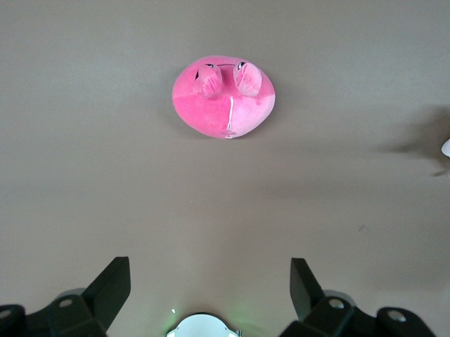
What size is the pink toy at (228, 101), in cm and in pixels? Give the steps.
Physical size: about 15.6 cm
Edges: (191, 64), (254, 127)
Size in pixels = sqrt((254 - 191)^2 + (127 - 64)^2) = 89 px
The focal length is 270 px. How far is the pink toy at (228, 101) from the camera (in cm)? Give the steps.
Distance from the camera = focal length * physical size / size in pixels = 270 * 15.6 / 89 = 47.3 cm
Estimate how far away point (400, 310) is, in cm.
9.7
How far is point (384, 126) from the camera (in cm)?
60.2
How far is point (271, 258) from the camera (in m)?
0.674
